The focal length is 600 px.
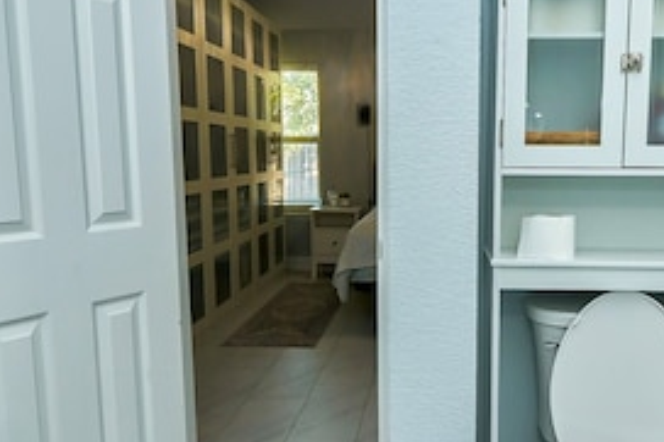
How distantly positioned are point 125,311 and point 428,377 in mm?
1071

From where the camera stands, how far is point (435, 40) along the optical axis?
836mm

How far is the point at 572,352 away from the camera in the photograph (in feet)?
4.67

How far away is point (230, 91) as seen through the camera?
4.87 meters

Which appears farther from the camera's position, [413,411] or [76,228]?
[76,228]

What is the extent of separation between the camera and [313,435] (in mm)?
2610

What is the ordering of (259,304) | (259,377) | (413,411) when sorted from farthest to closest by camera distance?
1. (259,304)
2. (259,377)
3. (413,411)

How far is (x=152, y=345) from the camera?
175 cm

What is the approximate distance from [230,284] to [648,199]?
3.65 meters

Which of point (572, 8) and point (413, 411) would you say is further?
point (572, 8)

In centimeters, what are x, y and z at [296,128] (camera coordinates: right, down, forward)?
(-31, -97, 665)

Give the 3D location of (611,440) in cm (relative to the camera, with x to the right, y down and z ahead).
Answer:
(72, 56, 141)

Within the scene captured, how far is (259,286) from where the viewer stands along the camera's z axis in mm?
5529

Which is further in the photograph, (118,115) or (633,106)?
(118,115)

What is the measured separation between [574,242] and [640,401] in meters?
0.45

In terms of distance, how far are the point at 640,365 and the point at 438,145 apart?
0.95 metres

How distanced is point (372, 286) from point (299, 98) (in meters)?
2.53

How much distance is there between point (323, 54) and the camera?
21.3ft

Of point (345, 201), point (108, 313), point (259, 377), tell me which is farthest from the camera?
point (345, 201)

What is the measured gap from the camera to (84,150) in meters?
1.60

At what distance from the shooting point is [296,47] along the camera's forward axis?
21.5ft

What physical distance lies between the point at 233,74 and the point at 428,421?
440 centimetres

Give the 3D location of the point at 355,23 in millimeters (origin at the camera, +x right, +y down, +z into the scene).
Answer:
(298, -1978, 6265)
